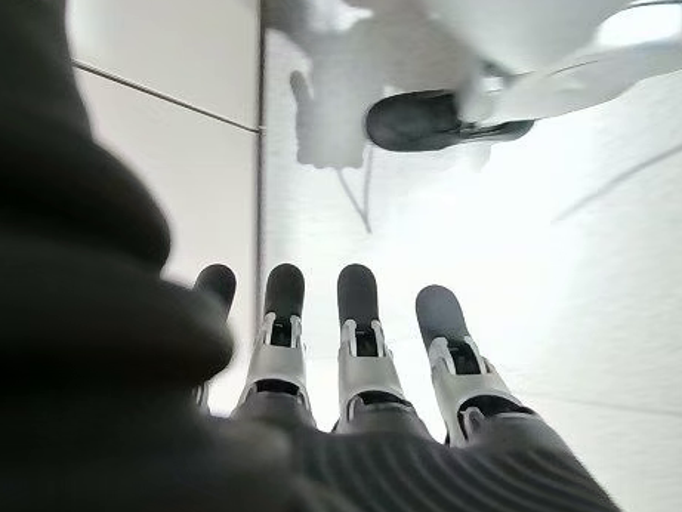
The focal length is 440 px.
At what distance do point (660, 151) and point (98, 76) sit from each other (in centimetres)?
53.7

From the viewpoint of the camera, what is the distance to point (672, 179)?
508 millimetres

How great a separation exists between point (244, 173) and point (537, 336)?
1.288 ft

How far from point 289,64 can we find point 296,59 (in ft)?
0.034

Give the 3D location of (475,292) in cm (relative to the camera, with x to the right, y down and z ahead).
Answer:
(16.1, 4.4, 56.4)

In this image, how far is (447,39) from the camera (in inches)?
20.86

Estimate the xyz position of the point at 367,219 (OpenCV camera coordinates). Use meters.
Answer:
(0.033, -0.046, 0.571)

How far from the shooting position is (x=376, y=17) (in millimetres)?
536

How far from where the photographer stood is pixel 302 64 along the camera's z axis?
0.551 meters

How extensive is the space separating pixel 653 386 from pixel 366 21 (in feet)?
1.718

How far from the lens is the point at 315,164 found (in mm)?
569

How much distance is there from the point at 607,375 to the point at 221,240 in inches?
18.08

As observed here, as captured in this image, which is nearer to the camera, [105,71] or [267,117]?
[105,71]

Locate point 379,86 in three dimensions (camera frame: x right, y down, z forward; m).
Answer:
(0.044, -0.203, 0.546)

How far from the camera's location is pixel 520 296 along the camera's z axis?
555mm

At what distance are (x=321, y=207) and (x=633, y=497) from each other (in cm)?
50.2

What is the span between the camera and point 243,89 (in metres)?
0.470

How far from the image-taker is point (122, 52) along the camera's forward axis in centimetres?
27.1

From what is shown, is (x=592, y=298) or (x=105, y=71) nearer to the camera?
(x=105, y=71)

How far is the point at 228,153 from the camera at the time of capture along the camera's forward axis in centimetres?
44.1

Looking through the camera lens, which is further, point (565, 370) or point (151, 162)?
point (565, 370)
